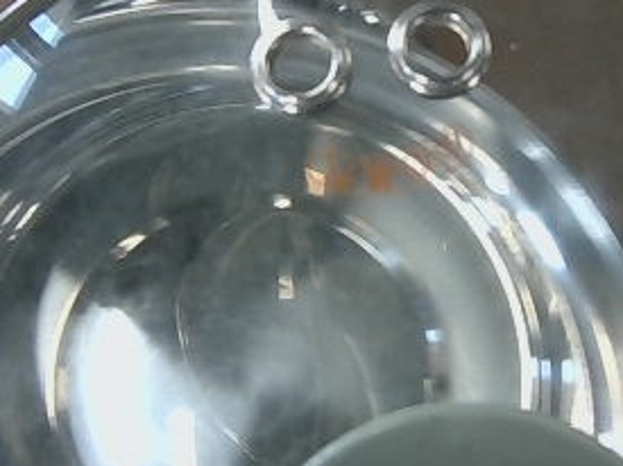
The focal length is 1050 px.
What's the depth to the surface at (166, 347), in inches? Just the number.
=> 10.1
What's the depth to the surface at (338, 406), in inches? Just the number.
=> 10.5
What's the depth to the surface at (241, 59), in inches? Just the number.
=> 9.0
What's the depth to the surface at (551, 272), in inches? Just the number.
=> 10.2
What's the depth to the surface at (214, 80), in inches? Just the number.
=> 9.1
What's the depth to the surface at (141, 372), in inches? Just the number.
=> 10.1
